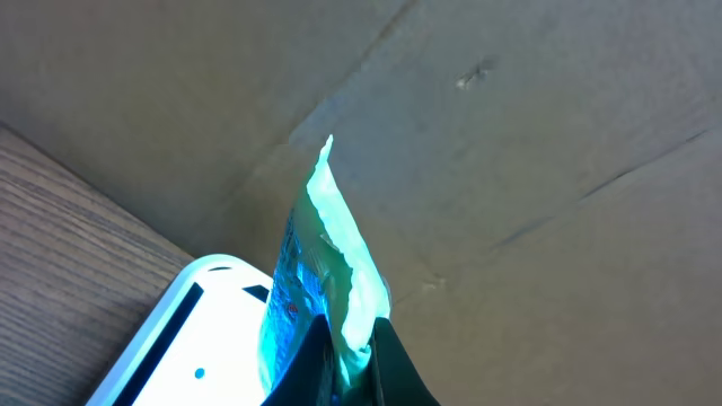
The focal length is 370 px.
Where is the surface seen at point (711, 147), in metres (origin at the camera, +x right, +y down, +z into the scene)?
(0.176, -0.027, 0.181)

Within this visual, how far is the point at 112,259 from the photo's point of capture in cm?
22.4

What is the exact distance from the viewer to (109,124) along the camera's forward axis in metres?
0.235

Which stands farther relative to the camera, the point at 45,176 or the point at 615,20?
the point at 45,176

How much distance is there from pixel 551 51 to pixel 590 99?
0.032 m

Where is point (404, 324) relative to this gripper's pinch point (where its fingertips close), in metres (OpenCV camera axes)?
(0.037, 0.063, 0.195)

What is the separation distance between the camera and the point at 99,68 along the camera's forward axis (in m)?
0.215

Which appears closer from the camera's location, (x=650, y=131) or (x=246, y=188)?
(x=650, y=131)

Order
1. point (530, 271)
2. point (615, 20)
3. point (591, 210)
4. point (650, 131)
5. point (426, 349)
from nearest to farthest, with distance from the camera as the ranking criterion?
point (615, 20) < point (650, 131) < point (591, 210) < point (530, 271) < point (426, 349)

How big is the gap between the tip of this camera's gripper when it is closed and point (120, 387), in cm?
10.4

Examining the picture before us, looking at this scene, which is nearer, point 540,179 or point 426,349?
point 540,179

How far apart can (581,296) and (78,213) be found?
33.0cm

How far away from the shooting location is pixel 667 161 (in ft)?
0.616

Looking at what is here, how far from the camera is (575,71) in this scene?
172 mm

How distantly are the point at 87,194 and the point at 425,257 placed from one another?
22.7 cm

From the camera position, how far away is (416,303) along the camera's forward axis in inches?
10.85

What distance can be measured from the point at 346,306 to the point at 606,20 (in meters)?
0.170

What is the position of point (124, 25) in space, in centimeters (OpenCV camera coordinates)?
(-12.8, -9.7, 19.9)

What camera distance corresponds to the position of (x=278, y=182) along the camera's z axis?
0.776 ft

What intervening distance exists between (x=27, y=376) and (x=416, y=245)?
21.5 cm

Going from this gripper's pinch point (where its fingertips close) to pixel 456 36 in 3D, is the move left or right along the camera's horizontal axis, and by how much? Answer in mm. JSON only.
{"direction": "right", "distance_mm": 47}

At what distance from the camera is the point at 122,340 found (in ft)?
0.671

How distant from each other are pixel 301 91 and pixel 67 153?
6.71 inches

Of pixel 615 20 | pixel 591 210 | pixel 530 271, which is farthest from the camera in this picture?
pixel 530 271

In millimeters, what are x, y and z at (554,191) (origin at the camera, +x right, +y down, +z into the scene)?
(112, -6, 208)

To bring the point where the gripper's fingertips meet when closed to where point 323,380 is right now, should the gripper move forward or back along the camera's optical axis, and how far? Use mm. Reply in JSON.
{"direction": "back", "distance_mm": 30}

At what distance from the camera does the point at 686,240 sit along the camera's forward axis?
0.210 meters
